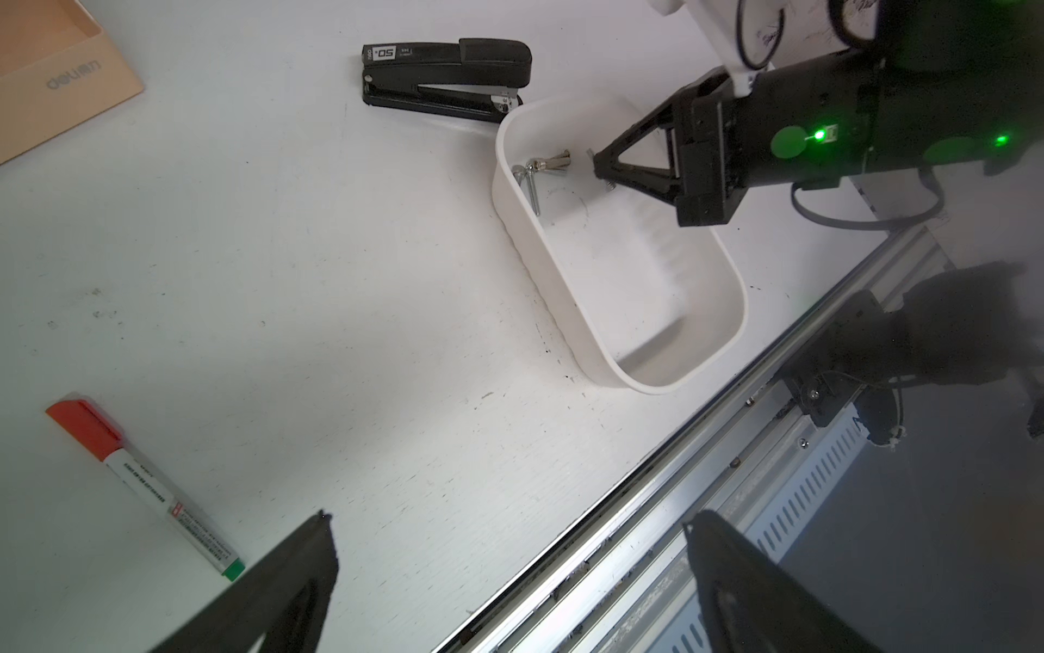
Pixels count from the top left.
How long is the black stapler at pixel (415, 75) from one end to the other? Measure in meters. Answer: 0.143 m
